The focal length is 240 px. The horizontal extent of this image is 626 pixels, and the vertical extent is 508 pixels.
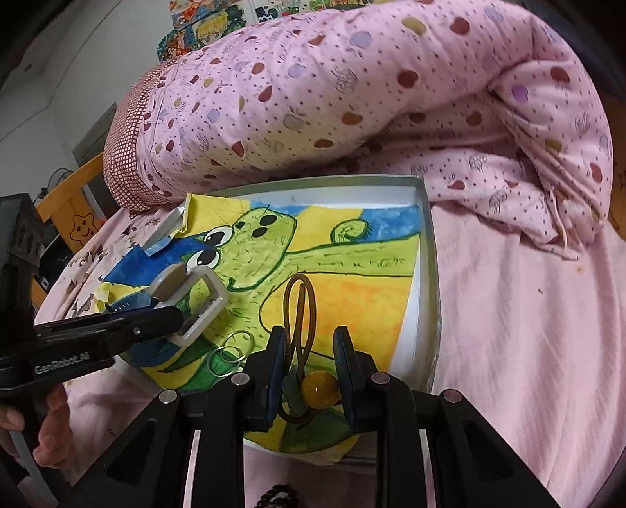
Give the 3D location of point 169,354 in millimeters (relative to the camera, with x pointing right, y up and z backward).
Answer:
(-127, -75, -183)

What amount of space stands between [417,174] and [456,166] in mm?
48

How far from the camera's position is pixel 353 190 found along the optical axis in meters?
0.255

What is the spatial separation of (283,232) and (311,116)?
5.07 inches

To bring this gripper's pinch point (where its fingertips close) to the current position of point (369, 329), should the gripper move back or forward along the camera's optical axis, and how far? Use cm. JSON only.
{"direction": "forward", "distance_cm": 3.3}

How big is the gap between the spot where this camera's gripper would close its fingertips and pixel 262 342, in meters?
0.062

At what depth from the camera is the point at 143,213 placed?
0.480 m

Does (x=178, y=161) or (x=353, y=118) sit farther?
(x=178, y=161)

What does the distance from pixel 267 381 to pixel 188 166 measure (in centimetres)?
33.5

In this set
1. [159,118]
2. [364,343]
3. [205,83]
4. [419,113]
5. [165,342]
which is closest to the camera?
[364,343]

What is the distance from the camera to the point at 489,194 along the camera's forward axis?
0.184m

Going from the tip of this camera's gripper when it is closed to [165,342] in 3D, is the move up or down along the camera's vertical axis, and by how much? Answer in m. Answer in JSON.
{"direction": "down", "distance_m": 0.029}

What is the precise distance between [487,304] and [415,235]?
93mm

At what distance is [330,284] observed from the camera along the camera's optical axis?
19.8 centimetres

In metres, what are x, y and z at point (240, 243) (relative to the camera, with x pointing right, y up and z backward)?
(-0.080, 0.034, -0.274)

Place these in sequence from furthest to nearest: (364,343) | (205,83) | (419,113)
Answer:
(205,83) > (419,113) > (364,343)

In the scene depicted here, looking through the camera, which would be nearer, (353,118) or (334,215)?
(353,118)

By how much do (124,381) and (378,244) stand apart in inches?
11.61

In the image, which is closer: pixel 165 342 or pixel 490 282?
pixel 490 282

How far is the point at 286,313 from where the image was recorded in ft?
0.603

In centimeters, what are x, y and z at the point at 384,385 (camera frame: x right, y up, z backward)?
(2.6, -3.8, -7.3)

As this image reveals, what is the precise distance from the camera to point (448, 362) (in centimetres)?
13.1

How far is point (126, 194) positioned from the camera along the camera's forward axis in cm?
41.5

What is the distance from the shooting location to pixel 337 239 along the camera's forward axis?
0.766 feet

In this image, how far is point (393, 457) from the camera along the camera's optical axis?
0.044 meters

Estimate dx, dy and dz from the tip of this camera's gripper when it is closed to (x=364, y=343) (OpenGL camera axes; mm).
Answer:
(36, -12, -26)

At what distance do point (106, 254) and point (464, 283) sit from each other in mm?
608
